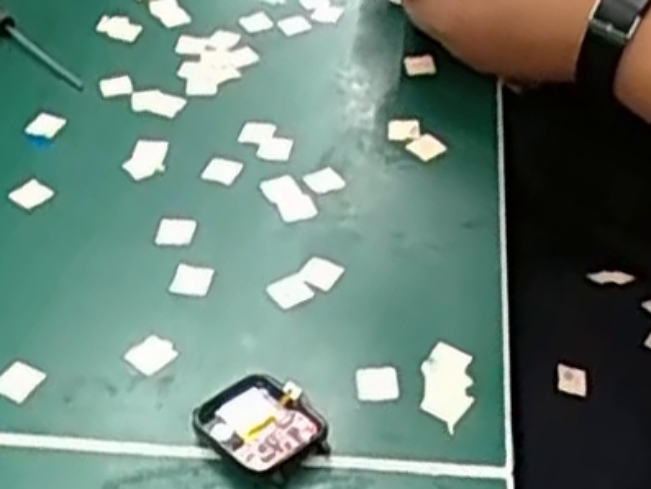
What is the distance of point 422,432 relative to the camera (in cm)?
41.8

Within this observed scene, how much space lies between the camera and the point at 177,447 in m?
0.414

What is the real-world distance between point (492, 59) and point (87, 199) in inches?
8.67

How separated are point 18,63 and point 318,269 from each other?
24.0 cm

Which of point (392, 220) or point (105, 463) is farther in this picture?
point (392, 220)

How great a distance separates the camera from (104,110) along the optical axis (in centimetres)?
57.7

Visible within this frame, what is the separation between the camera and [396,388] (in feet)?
1.422

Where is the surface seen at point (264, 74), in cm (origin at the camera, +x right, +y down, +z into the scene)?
(-3.3, -9.1, 59.9)

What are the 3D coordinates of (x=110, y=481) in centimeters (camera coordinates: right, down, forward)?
(-7.8, 8.6, 40.4)

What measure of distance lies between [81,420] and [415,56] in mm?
288

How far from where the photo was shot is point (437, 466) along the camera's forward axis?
405mm

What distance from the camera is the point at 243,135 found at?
56.3 centimetres

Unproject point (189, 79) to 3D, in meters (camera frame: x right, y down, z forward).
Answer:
(-0.073, -0.089, 0.601)

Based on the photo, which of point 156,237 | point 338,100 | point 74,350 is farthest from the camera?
point 338,100

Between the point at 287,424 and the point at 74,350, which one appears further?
the point at 74,350

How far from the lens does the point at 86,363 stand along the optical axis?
17.56 inches

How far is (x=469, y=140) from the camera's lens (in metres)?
0.566

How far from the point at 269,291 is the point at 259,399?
0.221ft

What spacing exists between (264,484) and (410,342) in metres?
0.091

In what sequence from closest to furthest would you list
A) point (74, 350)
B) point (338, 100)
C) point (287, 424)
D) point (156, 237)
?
point (287, 424) < point (74, 350) < point (156, 237) < point (338, 100)

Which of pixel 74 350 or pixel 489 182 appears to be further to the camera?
pixel 489 182

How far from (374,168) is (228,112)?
8.8 cm

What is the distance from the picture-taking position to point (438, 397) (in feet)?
1.414
